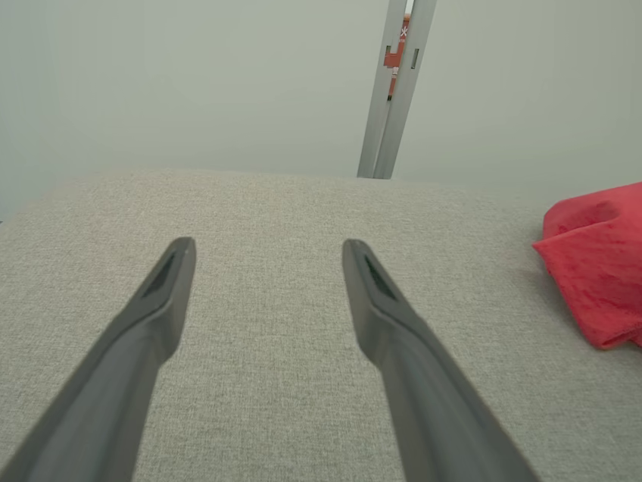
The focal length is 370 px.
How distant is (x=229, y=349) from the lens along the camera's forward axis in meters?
0.231

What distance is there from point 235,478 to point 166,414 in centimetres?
5.1

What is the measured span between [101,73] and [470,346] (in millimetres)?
745

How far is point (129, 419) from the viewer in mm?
61

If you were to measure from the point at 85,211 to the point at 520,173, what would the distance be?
843 millimetres

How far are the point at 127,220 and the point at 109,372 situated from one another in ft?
1.040

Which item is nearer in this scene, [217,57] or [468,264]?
[468,264]

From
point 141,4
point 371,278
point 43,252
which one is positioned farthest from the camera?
point 141,4

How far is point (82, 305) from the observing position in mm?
242

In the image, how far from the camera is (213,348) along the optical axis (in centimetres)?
23.0

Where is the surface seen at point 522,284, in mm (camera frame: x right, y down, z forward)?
(161, 35, 327)

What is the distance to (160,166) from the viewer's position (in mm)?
748

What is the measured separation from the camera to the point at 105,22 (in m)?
0.591

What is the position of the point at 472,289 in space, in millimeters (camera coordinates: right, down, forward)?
(117, 37, 313)

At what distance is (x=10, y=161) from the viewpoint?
69.4 centimetres

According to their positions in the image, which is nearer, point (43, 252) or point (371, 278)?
point (371, 278)

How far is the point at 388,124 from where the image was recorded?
76.9 cm

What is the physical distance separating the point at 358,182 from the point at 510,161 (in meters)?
0.509

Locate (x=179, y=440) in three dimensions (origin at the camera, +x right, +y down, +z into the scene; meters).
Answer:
(-0.073, 0.105, 0.184)

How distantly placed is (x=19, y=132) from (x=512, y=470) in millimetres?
932

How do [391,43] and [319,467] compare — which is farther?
[391,43]

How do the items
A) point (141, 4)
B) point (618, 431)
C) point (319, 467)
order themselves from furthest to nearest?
point (141, 4), point (618, 431), point (319, 467)

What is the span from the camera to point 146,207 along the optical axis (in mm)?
363
